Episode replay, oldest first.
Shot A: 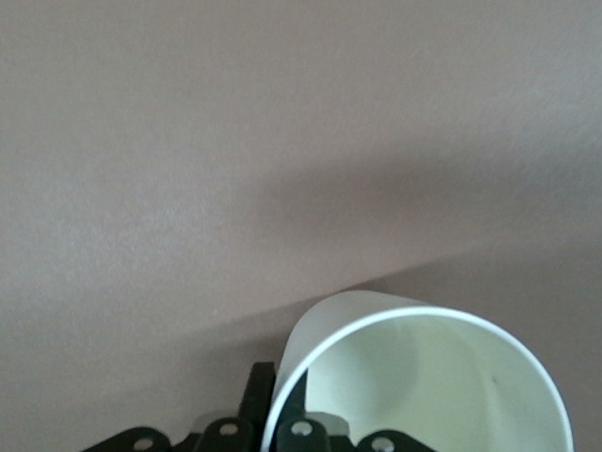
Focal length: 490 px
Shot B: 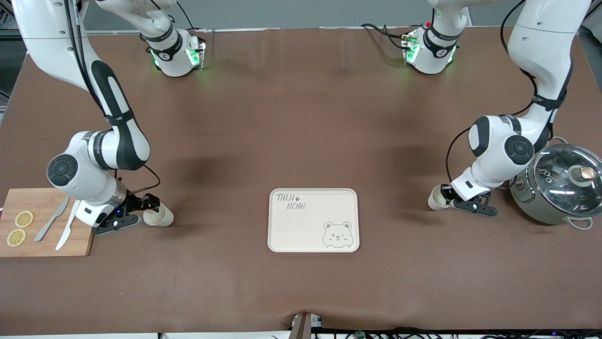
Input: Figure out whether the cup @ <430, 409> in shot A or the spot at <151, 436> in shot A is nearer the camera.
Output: The spot at <151, 436> in shot A
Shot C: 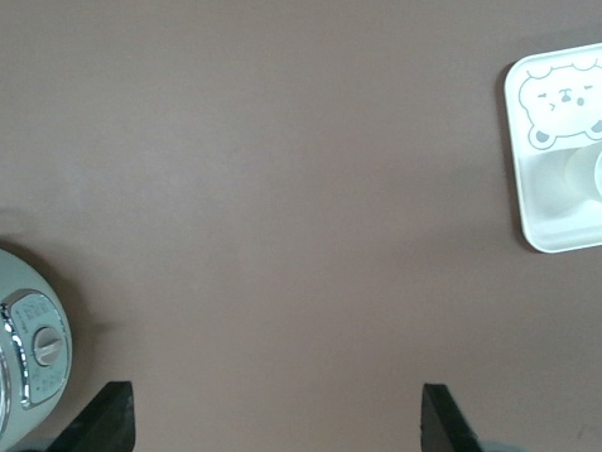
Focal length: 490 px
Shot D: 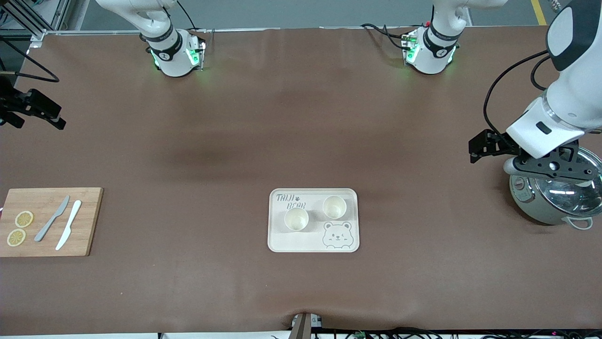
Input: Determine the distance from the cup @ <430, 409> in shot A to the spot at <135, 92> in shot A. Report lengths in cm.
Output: 17.3 centimetres
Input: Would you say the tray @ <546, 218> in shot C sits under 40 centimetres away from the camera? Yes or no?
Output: No
